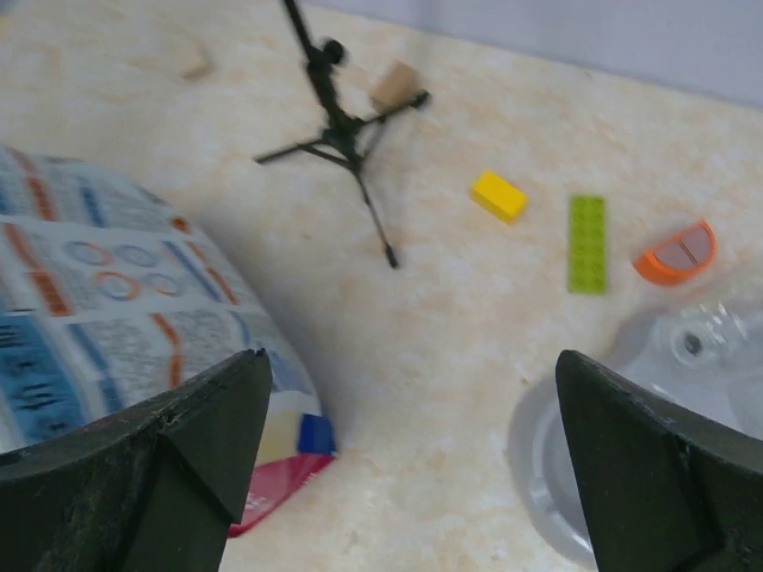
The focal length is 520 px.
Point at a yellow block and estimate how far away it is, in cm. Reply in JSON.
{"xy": [497, 196], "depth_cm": 48.2}
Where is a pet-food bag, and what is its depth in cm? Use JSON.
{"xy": [86, 303], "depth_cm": 27.4}
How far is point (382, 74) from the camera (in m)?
0.563
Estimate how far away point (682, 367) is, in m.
0.395
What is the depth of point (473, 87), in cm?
54.8
